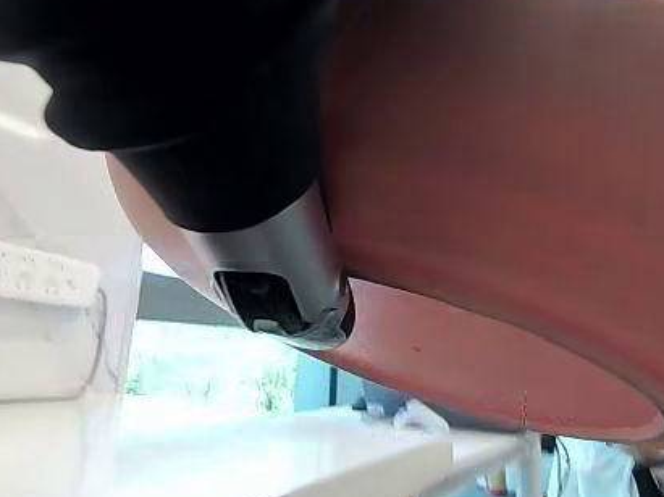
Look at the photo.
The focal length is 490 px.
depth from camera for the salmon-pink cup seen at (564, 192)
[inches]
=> About 2.8in.
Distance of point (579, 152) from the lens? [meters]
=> It's about 0.071m away.
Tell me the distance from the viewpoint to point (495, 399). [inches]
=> Around 9.3in.
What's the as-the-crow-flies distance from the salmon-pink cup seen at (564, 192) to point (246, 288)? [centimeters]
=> I'd say 5.4cm.
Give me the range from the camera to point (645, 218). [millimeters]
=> Depth: 73mm.
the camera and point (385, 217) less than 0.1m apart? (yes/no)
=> Yes
